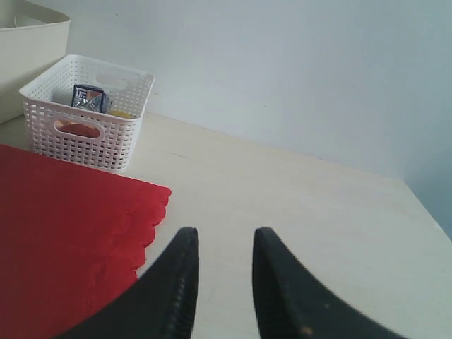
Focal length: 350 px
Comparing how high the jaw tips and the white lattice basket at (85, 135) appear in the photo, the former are lower.
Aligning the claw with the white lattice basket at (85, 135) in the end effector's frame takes 176 millimeters left and 59 millimeters down.
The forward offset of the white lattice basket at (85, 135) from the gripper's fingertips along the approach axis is 333 millimeters.
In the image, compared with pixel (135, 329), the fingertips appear higher.
